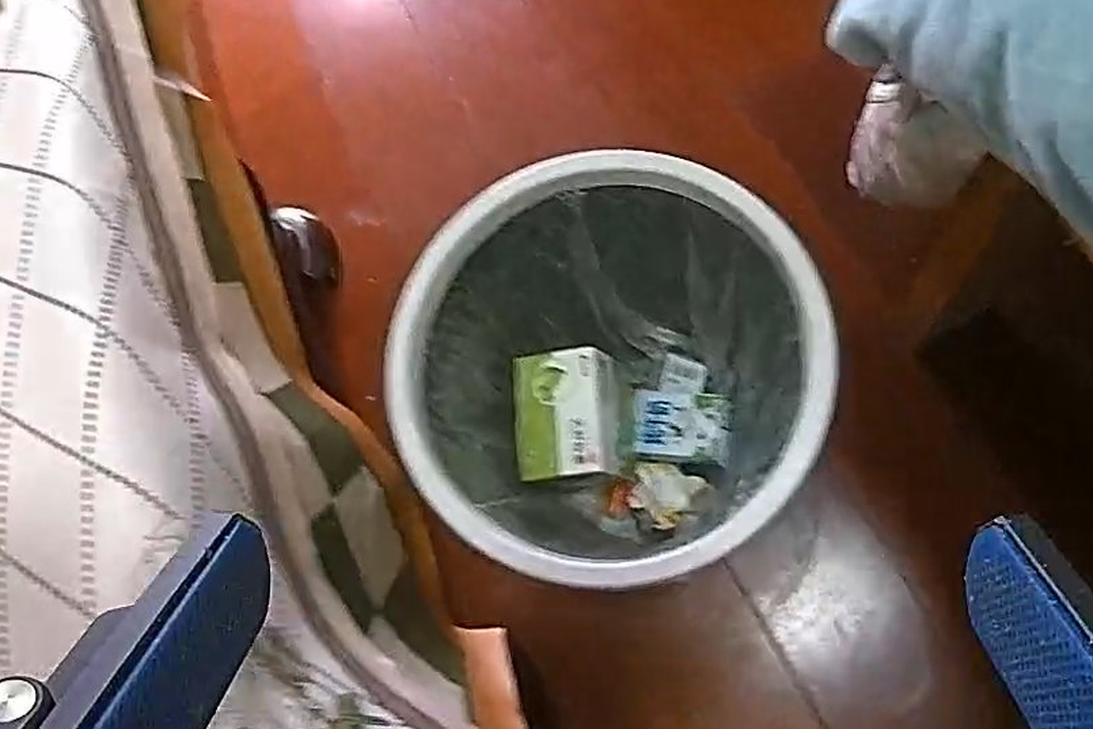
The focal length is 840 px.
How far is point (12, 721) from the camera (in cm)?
5.9
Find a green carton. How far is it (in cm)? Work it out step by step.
Position in the image: (566, 414)
Opposite edges: (566, 349), (574, 479)
Size in pixels = √((574 - 566)² + (479 - 349)²) = 130 px
Actual size ≈ 8.9 cm
Depth = focal length × actual size / size in pixels = 840 × 8.9 / 130 = 57.5 cm
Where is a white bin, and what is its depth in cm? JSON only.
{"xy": [611, 568], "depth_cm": 41.1}
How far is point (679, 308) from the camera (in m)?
0.627
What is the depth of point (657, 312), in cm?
64.8
